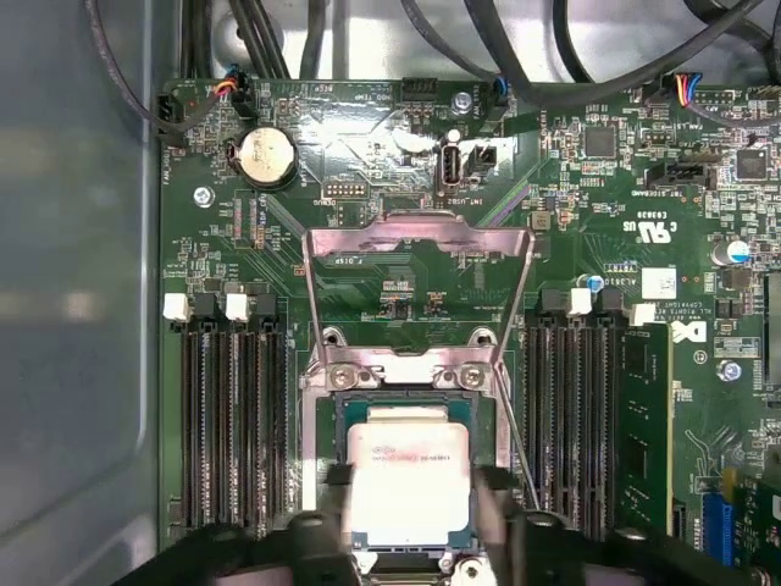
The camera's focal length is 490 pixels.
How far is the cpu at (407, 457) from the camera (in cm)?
18.1
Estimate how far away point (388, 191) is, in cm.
17.8
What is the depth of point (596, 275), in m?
0.179
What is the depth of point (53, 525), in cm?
12.3
